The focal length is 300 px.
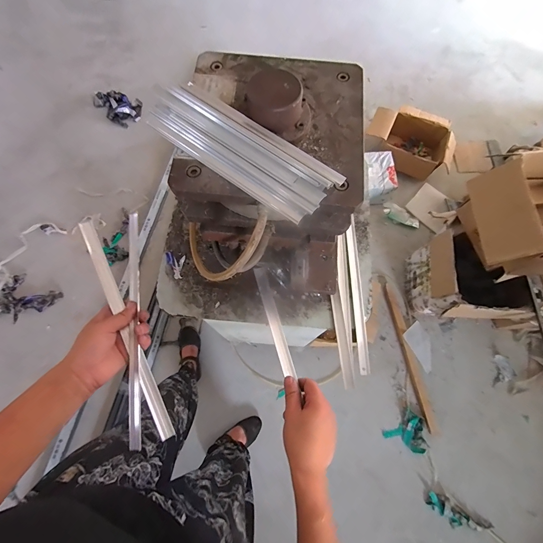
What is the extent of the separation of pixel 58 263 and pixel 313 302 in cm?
150.9

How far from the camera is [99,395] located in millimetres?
1203

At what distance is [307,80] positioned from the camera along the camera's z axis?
0.392m

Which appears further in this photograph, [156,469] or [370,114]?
[370,114]

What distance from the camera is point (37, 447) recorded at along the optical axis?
343 millimetres

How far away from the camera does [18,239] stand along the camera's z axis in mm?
1520

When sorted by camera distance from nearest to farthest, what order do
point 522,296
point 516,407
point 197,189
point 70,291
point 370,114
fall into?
point 197,189 → point 522,296 → point 516,407 → point 70,291 → point 370,114

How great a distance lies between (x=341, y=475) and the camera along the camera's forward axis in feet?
4.139

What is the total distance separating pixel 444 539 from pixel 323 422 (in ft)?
4.339

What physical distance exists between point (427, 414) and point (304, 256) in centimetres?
121.8

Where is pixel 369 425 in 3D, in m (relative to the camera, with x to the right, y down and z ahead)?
(0.437, 0.681, 1.319)

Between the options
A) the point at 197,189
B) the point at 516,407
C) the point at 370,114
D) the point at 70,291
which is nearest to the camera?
the point at 197,189

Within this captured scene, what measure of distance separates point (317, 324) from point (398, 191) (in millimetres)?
1407

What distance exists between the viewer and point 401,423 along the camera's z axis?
131.8 cm

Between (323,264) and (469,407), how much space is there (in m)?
1.281

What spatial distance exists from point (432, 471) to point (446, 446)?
4.81 inches

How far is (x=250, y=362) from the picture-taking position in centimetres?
138.5

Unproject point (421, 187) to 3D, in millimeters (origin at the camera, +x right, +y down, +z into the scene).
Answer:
(847, -475, 1675)

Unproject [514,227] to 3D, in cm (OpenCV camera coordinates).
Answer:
(73.2, -13.2, 89.6)

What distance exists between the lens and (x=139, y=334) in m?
0.426

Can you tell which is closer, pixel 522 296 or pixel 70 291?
pixel 522 296

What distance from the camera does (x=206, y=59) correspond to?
15.86 inches
